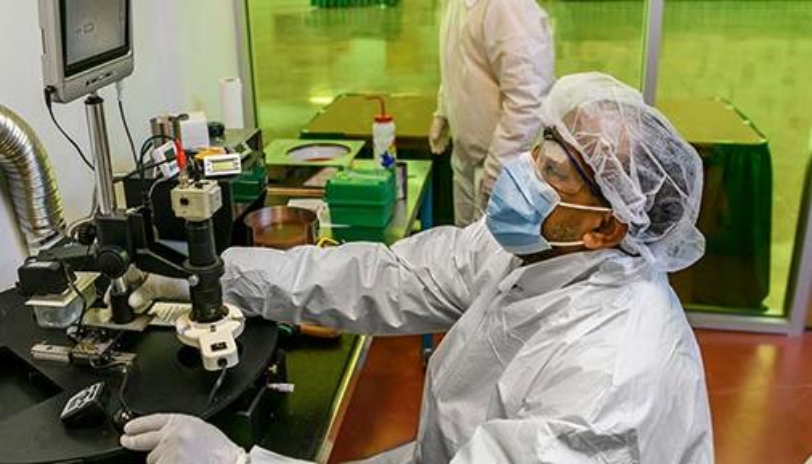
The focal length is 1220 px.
### Figure out the length of the white plastic bottle near column 384, row 137. (Unit: metres) Reply in plain English.
The real-world length of the white plastic bottle near column 384, row 137 comes to approximately 0.2 metres.

### Estimate the blue face mask near column 525, row 207's real width, not how big it looks in the image. (Unit: metres) Reply in plain English.
The blue face mask near column 525, row 207 measures 0.2 metres across.

### What's the camera's distance to the white glove near column 158, row 291? (Unit: metres) Reply in plain English.
Measured from the camera, the white glove near column 158, row 291 is 1.9 metres away.

